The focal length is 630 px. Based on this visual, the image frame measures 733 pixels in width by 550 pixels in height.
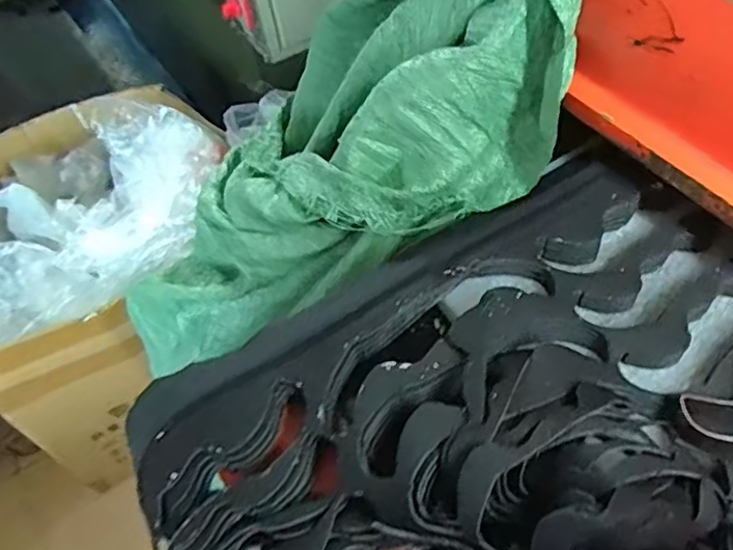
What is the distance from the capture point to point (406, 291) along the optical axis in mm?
534

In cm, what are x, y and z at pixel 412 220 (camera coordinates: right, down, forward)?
(4.9, -5.7, 64.2)

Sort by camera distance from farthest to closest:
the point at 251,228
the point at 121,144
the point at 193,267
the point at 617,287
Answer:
the point at 121,144, the point at 193,267, the point at 251,228, the point at 617,287

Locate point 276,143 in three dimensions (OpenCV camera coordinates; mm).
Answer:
(-123, -187, 904)

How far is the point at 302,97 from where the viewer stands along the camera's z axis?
2.810 feet

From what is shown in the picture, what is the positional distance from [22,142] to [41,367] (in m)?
0.554

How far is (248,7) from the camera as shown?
3.346ft

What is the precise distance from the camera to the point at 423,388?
0.490m

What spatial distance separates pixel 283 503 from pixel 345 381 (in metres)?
0.106

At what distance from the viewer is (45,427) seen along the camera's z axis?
128.9 centimetres

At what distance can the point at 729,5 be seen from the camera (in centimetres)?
42.0

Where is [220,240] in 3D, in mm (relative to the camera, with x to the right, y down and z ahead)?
(-177, -45, 817)

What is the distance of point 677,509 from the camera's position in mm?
381

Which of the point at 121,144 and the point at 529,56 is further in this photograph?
the point at 121,144

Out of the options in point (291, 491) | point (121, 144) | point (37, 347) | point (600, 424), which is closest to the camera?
point (600, 424)

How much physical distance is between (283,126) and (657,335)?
606mm

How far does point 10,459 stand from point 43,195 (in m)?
0.592

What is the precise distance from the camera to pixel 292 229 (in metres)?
0.708

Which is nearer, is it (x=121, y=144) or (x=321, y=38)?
(x=321, y=38)

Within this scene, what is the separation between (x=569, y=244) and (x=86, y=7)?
8.311 feet

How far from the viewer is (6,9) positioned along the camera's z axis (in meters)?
2.350

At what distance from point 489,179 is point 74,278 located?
0.804 m

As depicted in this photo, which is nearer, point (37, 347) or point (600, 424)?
point (600, 424)
